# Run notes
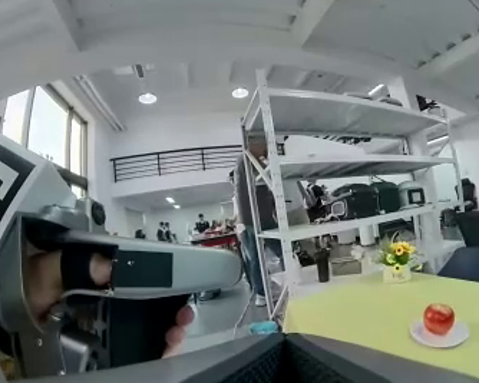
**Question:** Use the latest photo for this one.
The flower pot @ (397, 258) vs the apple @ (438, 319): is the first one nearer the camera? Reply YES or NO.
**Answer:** NO

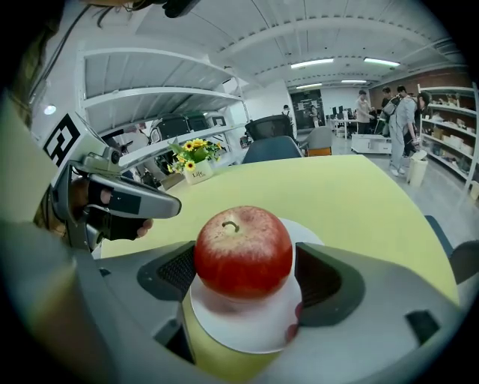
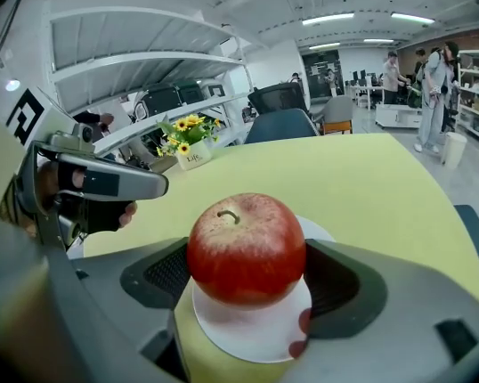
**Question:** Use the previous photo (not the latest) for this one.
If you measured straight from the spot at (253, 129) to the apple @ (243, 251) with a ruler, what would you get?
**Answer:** Roughly 4 ft in a straight line.

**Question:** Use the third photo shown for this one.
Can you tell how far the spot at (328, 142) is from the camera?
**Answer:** About 1 ft.

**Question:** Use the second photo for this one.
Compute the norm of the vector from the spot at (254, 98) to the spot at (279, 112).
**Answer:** Somewhere around 4 ft.

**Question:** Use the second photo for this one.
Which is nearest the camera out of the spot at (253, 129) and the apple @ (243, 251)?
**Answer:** I'd say the apple @ (243, 251).

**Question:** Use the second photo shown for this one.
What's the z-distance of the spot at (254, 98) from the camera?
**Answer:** That's 14 ft.

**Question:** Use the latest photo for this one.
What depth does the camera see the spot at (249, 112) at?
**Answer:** 16 ft, roughly.

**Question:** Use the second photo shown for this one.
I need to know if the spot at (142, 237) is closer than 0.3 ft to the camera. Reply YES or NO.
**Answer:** NO

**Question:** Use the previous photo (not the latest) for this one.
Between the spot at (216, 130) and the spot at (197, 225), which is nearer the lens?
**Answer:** Pretty sure it's the spot at (197, 225).

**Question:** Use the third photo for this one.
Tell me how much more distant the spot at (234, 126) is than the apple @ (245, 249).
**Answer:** Something like 6 ft.

